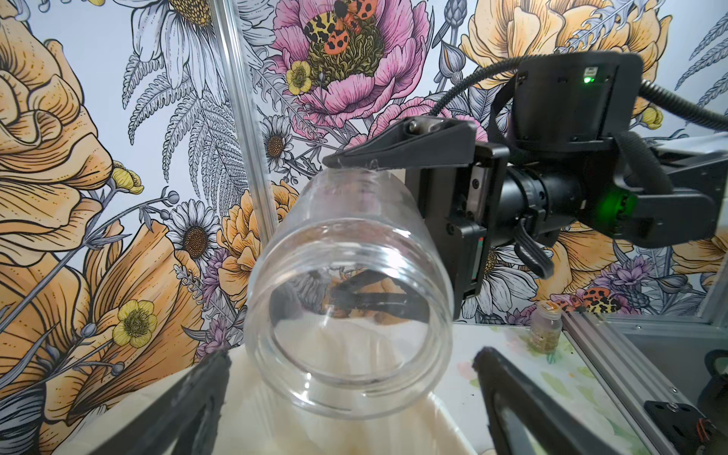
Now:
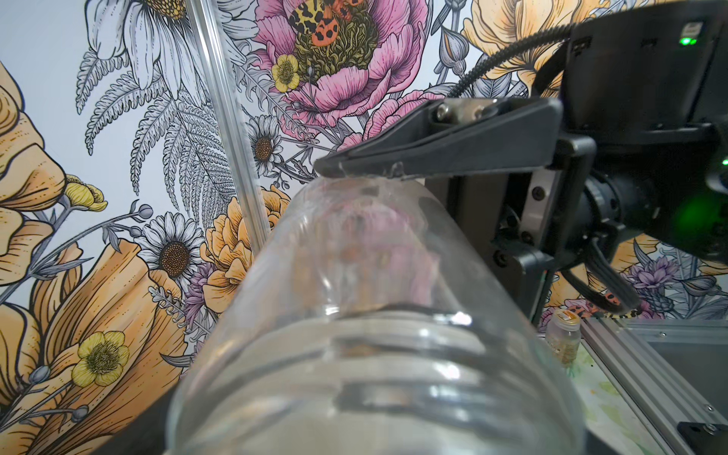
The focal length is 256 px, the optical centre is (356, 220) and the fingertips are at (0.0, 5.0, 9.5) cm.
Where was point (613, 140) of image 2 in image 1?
[547, 148]
